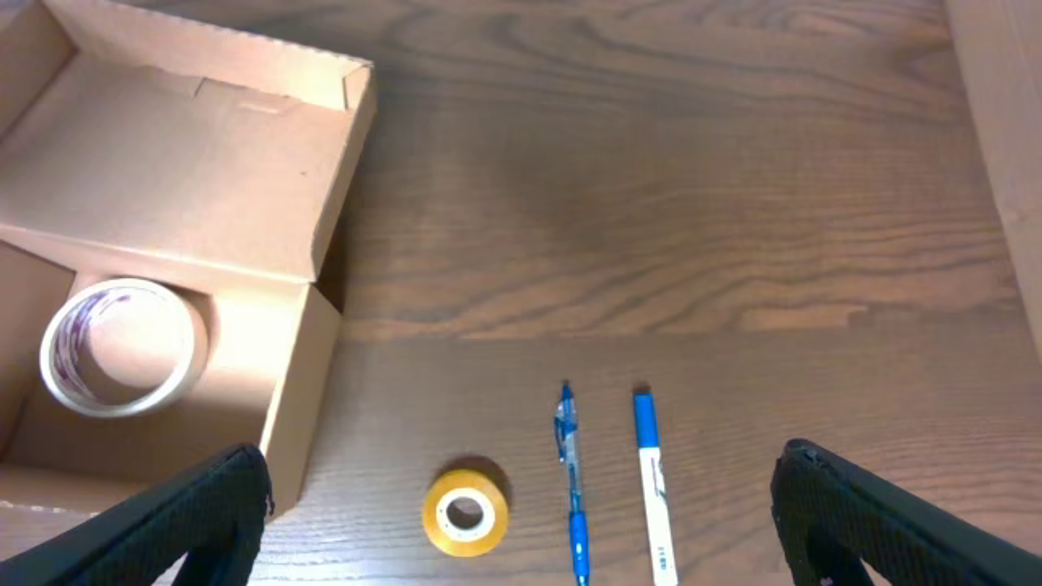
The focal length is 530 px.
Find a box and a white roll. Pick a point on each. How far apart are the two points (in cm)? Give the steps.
Box: pixel (186, 124), depth ≈ 32.5 cm
White roll: pixel (85, 308), depth ≈ 34.4 cm
Offset in the image plane ≈ 13.9 cm
Depth offset = 34.4 - 32.5 = 1.9 cm
Total distance = √(offset in the image plane² + depth offset²) = √(13.9² + 1.9²) = 14.0 cm
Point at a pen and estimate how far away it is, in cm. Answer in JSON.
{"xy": [565, 422], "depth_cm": 38.5}
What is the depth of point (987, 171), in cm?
49.4
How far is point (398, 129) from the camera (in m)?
0.426
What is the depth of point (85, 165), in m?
0.301
